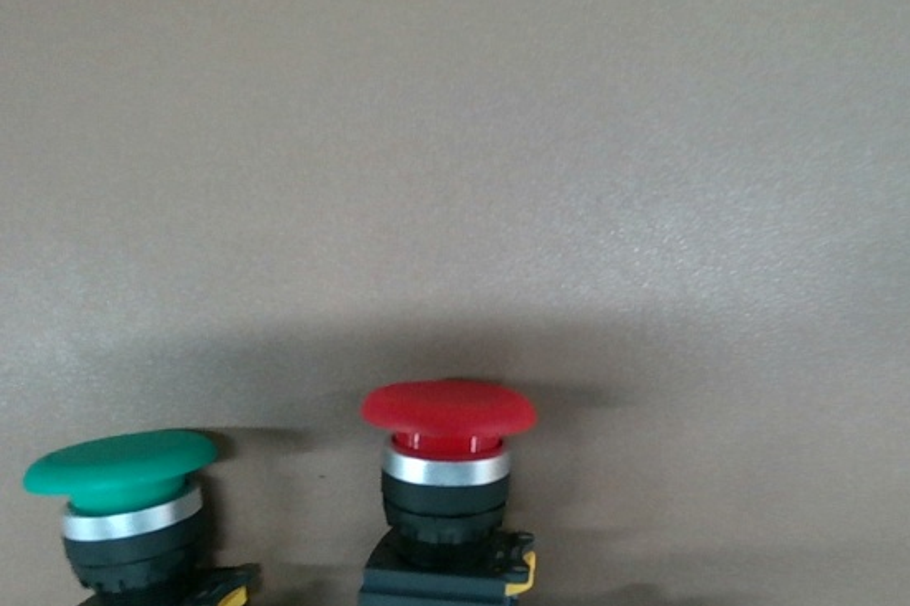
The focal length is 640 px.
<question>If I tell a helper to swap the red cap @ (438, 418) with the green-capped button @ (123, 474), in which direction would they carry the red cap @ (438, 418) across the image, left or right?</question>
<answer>Left.</answer>
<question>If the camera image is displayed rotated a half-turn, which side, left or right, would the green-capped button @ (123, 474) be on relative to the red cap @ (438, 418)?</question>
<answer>Right.</answer>
